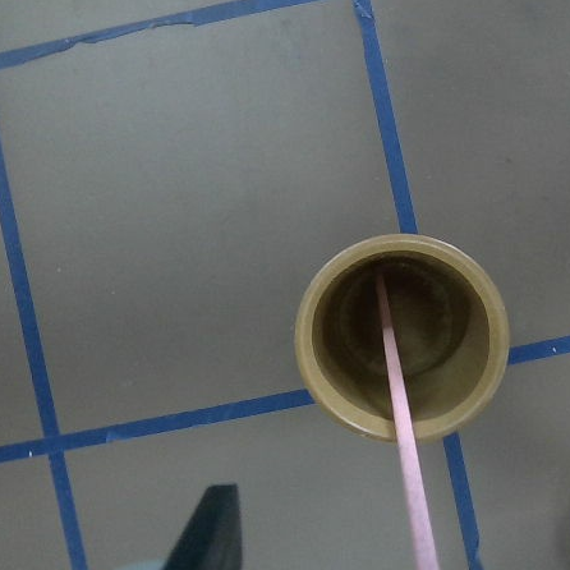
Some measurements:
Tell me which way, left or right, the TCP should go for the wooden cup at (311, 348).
left

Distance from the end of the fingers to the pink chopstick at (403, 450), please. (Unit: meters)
approx. 0.051 meters

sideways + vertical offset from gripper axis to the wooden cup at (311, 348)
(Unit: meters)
left by 0.033 meters, up by 0.027 meters

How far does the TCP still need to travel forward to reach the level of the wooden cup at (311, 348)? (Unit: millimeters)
approx. 73 millimeters

